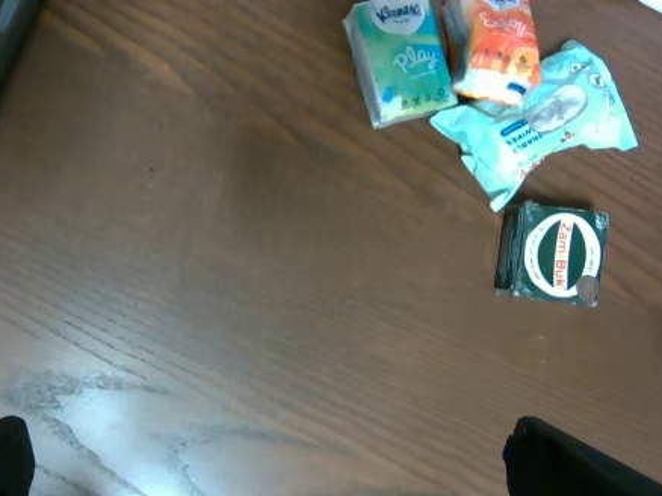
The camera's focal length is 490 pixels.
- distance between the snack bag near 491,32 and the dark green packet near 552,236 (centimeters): 13.5
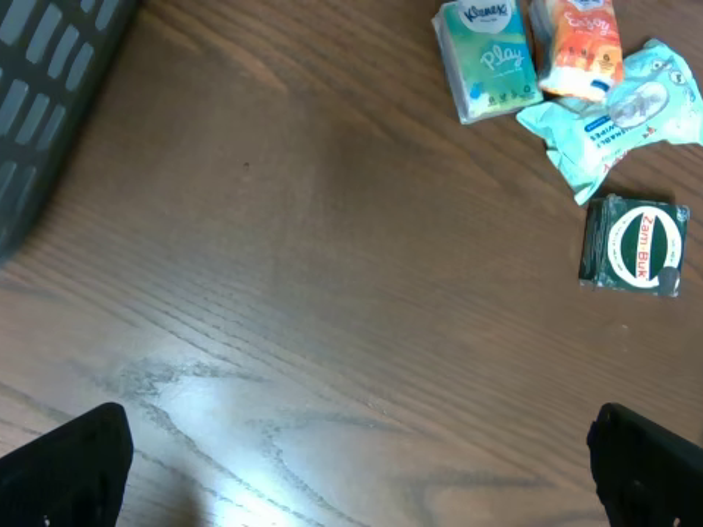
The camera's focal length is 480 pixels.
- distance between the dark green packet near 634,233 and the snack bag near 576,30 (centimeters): 13.8
